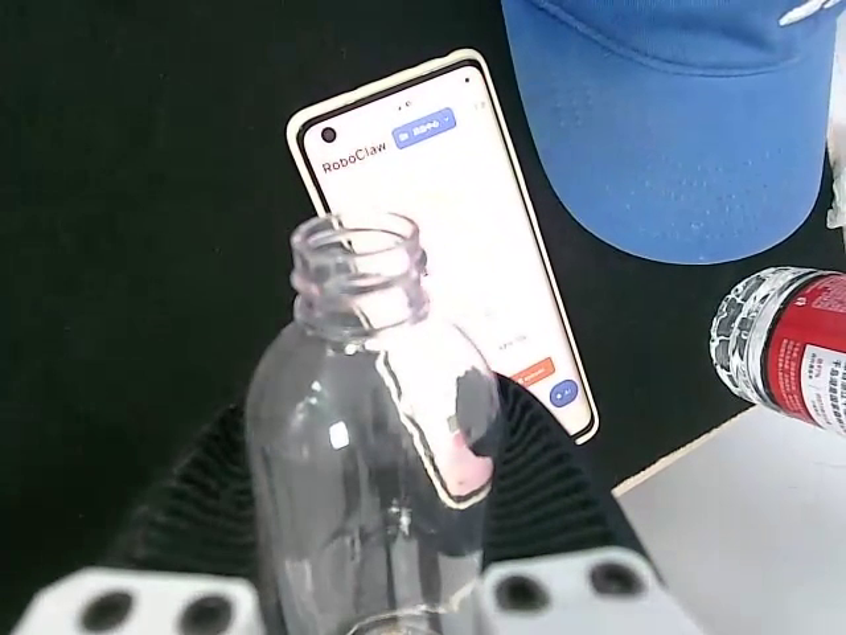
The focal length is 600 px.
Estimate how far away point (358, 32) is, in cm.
20.0
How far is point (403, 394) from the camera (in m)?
0.109
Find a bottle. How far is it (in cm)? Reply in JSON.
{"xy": [780, 324], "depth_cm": 24.1}
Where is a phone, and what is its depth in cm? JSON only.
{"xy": [415, 144], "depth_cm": 21.0}
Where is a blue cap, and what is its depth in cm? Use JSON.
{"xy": [677, 113], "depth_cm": 22.0}
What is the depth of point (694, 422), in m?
0.275
